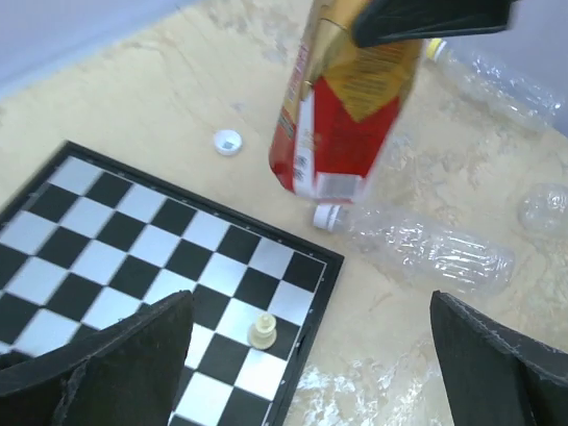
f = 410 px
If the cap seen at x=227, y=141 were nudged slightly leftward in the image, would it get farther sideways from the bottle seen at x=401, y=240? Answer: yes
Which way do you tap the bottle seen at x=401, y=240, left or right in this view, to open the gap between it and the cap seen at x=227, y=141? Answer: right
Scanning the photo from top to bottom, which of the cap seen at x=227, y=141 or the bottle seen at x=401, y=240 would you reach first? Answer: the cap
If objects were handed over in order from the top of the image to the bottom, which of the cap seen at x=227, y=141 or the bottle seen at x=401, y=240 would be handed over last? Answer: the bottle
